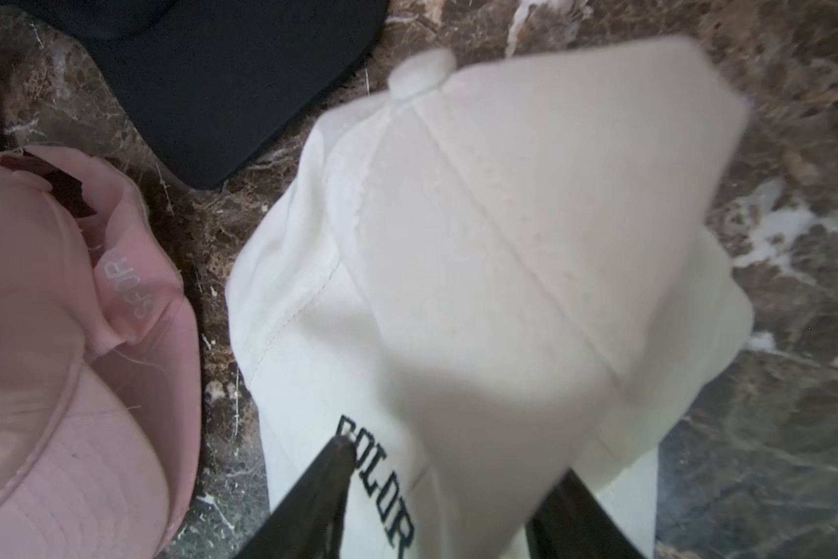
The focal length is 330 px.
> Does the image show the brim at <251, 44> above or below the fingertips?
above
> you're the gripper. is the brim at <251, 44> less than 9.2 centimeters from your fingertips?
nope
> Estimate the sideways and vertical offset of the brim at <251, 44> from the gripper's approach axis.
8.6 centimeters left, 10.5 centimeters up
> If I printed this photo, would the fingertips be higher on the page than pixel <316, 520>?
yep
